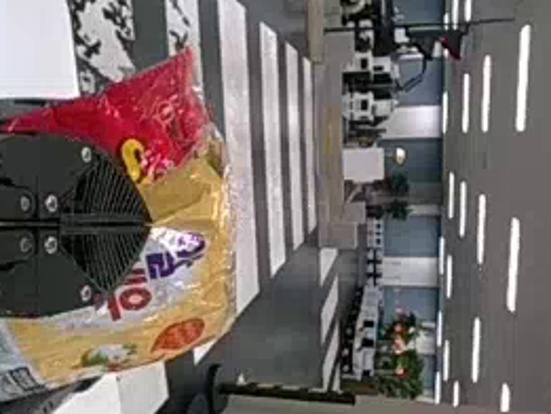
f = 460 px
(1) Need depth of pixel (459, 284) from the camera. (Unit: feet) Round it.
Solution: 34 feet
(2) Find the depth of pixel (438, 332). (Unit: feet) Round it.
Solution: 43 feet
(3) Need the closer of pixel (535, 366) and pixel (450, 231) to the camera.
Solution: pixel (535, 366)
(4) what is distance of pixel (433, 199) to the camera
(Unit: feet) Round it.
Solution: 46 feet
